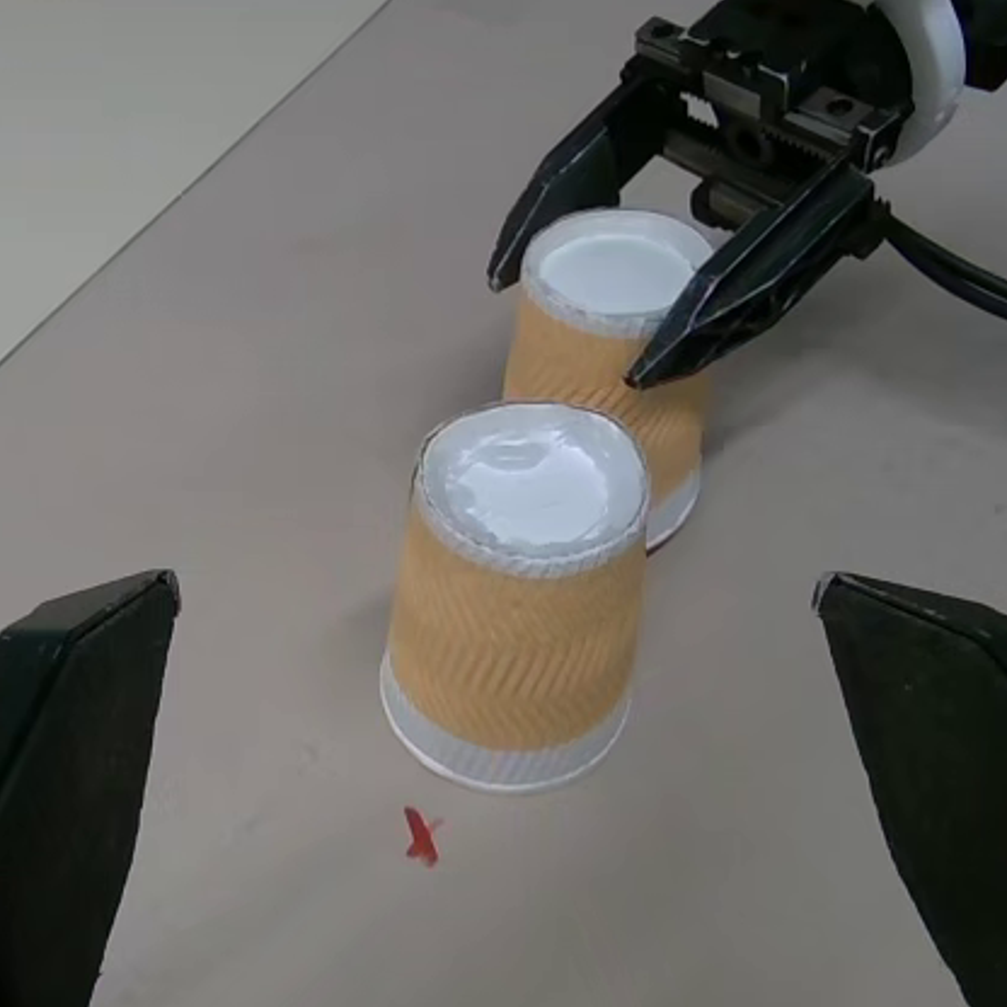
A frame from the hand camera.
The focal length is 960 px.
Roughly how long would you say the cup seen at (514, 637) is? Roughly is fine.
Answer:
99 mm
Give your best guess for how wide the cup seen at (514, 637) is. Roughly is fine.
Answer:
57 mm
